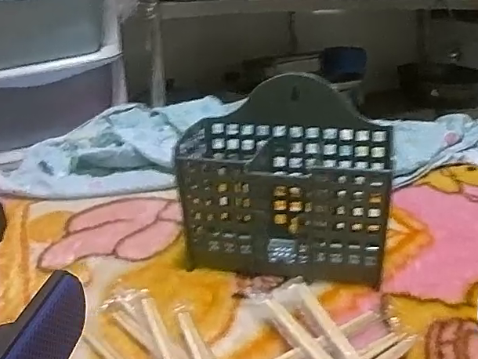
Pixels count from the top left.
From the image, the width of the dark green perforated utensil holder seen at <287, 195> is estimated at 0.175m.
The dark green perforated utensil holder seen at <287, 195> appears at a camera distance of 0.401m.
